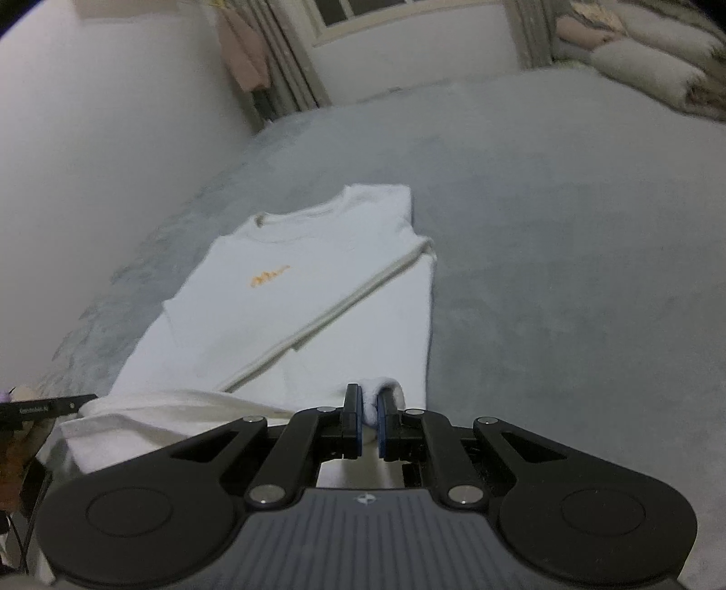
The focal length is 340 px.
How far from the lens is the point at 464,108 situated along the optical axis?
2.185 ft

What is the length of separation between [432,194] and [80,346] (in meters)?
0.63

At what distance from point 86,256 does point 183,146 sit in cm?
93.1

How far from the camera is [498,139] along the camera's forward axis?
46.3 centimetres

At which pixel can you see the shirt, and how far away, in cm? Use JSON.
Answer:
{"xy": [327, 295], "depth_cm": 28.6}

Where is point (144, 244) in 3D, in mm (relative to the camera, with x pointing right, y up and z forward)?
(-556, 177, 704)

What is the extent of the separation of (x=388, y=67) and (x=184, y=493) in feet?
8.49

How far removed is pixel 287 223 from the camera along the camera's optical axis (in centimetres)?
43.7

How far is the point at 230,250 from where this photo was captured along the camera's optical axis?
0.45 m

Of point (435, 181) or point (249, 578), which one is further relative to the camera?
point (435, 181)

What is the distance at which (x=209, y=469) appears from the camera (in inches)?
2.44

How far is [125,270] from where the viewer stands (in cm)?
61.2

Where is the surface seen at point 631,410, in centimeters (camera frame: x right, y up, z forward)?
(14.7, -5.3, 14.0)

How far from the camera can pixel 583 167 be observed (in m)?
0.33

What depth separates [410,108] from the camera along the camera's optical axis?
808mm

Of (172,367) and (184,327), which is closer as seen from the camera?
(172,367)

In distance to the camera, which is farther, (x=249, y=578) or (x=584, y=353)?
(x=584, y=353)

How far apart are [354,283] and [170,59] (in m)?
2.29
